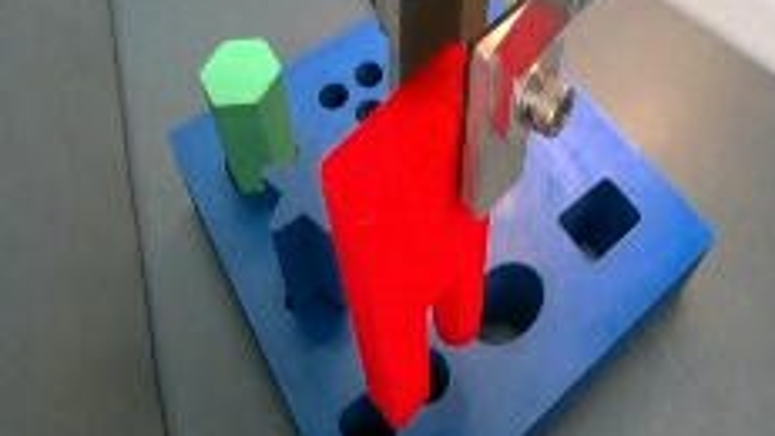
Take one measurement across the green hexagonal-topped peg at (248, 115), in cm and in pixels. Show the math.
Real size ≈ 3.6 cm
Opposite edges: (215, 126), (285, 104)
Size in pixels = sqrt((285 - 215)^2 + (126 - 104)^2) = 73 px
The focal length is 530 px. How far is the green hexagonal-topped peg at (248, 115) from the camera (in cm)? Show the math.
Distance = focal length * real size / size in pixels = 530 * 3.6 / 73 = 26.1 cm
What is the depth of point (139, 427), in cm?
27.2
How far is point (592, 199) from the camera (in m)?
0.314
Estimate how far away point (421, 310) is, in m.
0.168
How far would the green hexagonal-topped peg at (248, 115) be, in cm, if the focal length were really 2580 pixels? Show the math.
Distance = focal length * real size / size in pixels = 2580 * 3.6 / 73 = 127.2 cm
